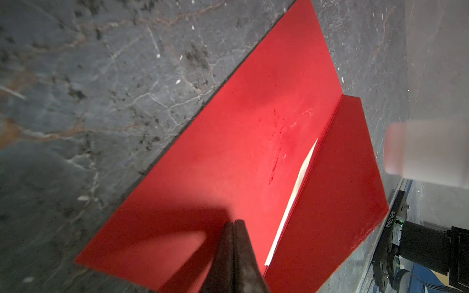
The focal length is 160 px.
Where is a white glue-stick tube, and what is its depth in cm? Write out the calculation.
Pixel: (425, 145)
Edge pixels: (426, 120), (426, 181)
Apparent size = 181 - 120 = 61 px
Actual size ≈ 2.3 cm
Distance = focal length * actual size / apparent size = 160 * 2.3 / 61 = 6.0 cm
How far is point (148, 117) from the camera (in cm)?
7.6
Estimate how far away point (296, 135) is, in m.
0.139
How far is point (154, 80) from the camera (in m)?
0.077
